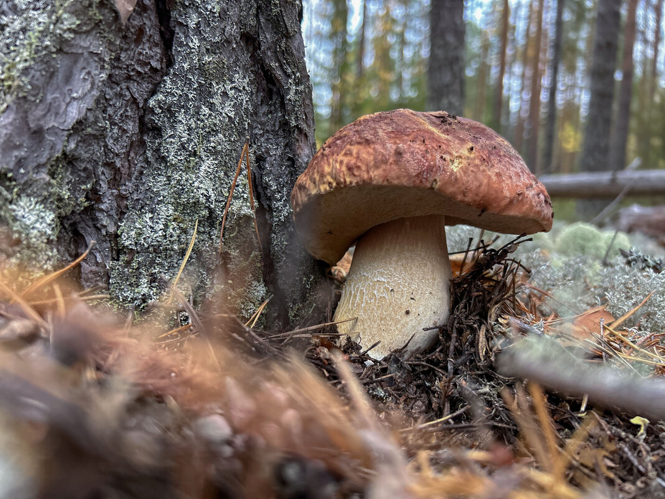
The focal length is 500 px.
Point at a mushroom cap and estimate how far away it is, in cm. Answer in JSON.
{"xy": [415, 181], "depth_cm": 21.4}
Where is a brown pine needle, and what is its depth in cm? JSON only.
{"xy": [231, 194], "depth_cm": 25.7}
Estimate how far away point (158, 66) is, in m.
0.24
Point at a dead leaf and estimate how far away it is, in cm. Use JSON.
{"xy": [590, 323], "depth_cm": 27.5}
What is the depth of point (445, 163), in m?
0.22
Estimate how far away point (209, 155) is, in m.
0.25
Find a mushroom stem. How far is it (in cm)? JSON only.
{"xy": [398, 285], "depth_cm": 26.7}
